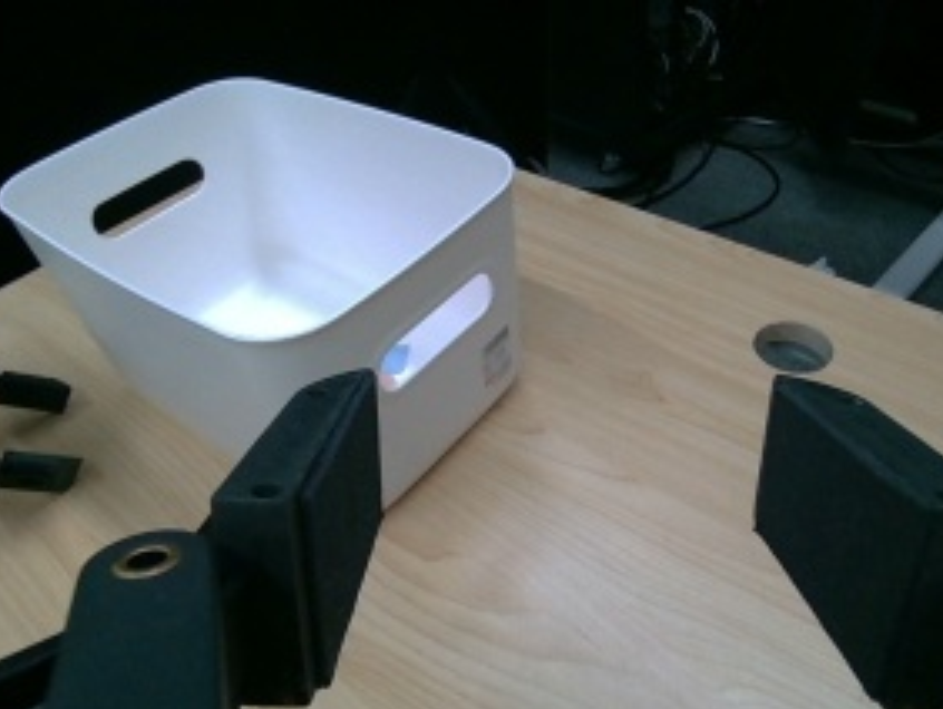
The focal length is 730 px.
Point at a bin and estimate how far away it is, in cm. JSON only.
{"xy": [269, 252], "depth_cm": 55.3}
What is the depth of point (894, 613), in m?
0.075
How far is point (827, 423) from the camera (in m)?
0.087
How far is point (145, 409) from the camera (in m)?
0.480
